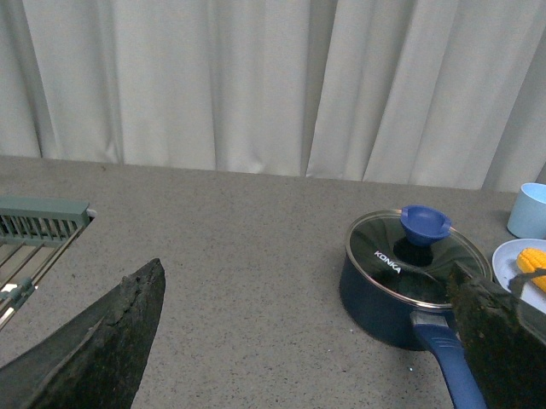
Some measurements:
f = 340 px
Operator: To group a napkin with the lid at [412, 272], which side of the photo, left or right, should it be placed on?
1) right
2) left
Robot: 1
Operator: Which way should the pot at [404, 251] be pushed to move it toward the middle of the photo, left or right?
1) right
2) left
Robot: 2
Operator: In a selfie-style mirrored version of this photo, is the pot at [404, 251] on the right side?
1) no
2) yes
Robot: 1
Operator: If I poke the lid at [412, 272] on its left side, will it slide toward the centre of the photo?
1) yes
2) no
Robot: 2
